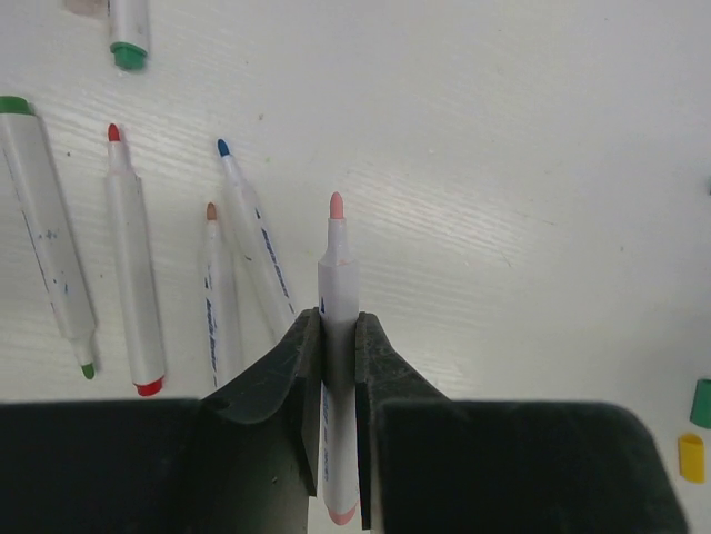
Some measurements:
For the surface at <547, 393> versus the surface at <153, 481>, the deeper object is the surface at <547, 393>.
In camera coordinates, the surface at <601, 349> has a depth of 257 mm.
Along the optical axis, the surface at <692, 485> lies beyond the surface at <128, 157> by 121 mm.
